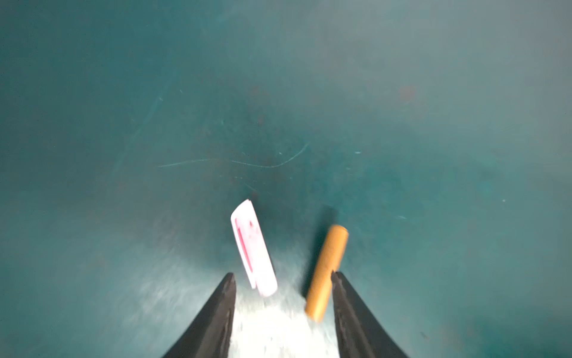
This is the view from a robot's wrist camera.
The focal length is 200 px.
How far is the tan cap @ column 328, row 269 from the short pink-and-white plastic cap @ column 253, row 248 (meters)? No need to be exact. 0.05 m
What's the grasp width for the short pink-and-white plastic cap @ column 253, row 248 (meters)? No need to be exact. 0.02 m
Along the viewing direction, how far away is the tan cap @ column 328, row 269 (meters)? No need to be exact. 0.14 m
